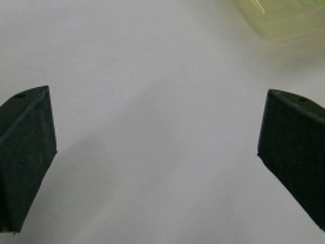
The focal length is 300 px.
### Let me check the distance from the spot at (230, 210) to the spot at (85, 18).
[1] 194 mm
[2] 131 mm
2

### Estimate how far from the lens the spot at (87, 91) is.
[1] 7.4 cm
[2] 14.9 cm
2

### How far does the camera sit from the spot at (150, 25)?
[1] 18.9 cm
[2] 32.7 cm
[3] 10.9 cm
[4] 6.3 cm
1

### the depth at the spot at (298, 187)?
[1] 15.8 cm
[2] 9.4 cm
2

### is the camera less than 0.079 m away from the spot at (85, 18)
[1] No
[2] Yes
1

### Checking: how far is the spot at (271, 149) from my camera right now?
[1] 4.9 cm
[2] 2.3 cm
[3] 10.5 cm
3

